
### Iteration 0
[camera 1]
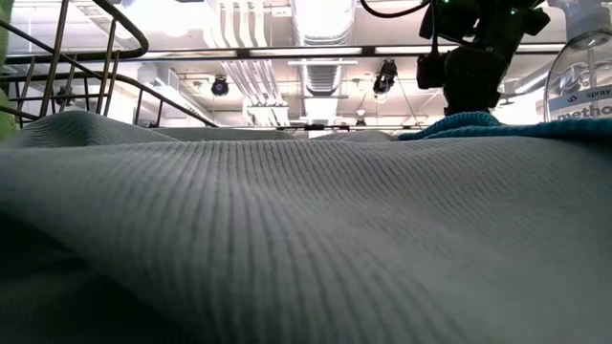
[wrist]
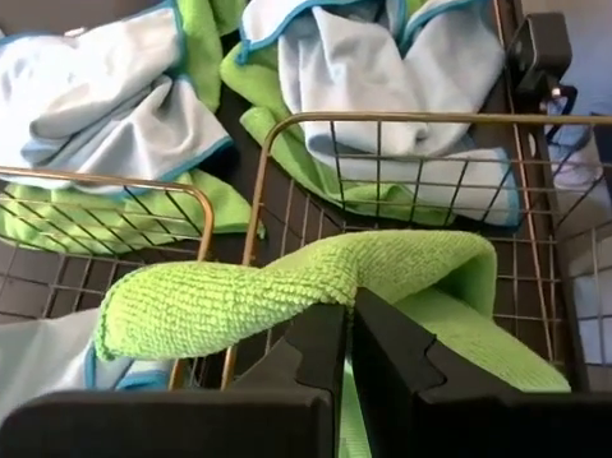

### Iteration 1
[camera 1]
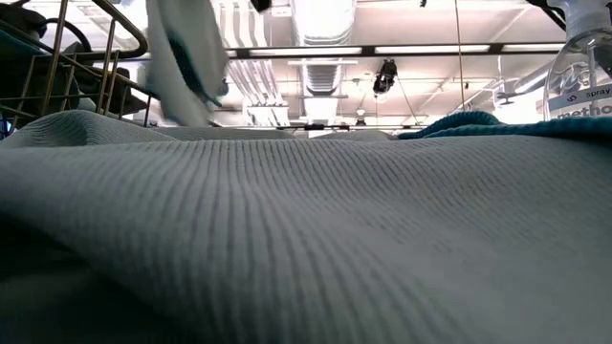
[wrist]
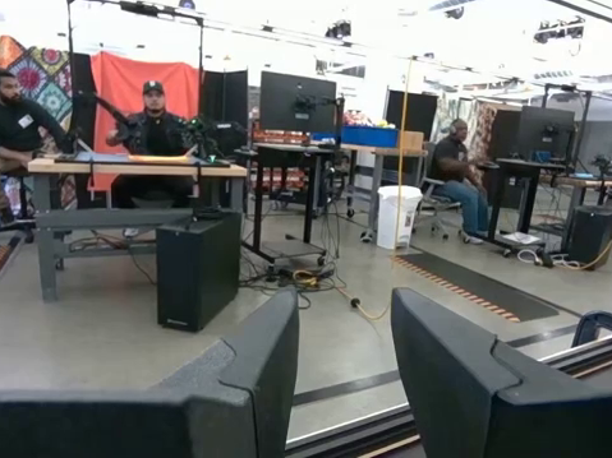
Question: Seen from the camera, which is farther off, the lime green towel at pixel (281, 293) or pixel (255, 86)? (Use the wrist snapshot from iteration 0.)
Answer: I'd go with pixel (255, 86).

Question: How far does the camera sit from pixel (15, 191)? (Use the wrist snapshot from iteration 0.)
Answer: Around 36.3 centimeters.

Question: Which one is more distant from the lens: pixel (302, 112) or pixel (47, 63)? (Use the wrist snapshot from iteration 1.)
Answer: pixel (47, 63)

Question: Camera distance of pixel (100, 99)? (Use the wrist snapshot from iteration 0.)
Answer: It's roughly 33.2 centimeters from the lens.

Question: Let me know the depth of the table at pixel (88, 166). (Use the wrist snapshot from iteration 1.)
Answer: Maybe 192.8 centimeters.

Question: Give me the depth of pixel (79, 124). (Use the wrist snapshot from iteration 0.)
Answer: Its depth is about 33.0 centimeters.

